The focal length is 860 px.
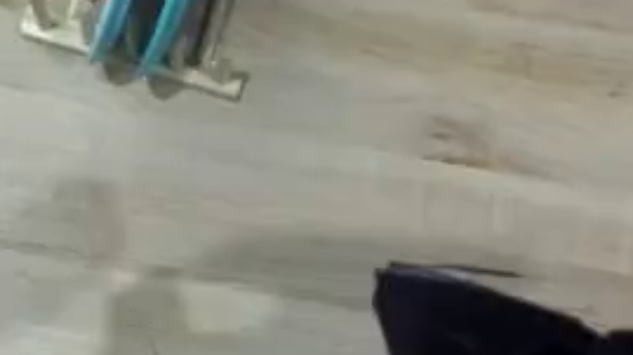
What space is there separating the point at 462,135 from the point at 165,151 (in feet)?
0.559

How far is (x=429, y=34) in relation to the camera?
52.0 centimetres

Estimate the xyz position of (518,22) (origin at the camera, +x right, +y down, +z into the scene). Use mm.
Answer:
(114, -89, 531)

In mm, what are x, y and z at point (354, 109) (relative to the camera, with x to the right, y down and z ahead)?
(20, -39, 506)

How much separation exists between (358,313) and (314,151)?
96mm

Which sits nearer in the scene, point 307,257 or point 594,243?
point 307,257

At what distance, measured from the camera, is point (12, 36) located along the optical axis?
474mm

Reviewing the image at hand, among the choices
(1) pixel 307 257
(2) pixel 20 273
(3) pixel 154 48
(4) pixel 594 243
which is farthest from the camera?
(4) pixel 594 243

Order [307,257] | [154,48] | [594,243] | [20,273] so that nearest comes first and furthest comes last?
[154,48], [20,273], [307,257], [594,243]

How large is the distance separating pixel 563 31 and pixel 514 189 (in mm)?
97

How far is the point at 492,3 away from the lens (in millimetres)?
529

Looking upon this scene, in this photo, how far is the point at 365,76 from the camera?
1.673ft

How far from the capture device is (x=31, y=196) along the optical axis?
466 mm

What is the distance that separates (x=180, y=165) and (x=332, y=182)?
88 millimetres

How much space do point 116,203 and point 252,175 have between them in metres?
0.079

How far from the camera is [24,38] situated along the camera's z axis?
0.475 m

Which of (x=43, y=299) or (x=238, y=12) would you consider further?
(x=238, y=12)

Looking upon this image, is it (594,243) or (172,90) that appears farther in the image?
(594,243)

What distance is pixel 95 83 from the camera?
480 mm

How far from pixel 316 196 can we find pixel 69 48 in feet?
0.533

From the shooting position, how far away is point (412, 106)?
1.683 ft

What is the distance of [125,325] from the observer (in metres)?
0.467

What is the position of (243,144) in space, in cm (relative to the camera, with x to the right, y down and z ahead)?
(-4.2, -1.9, 49.2)
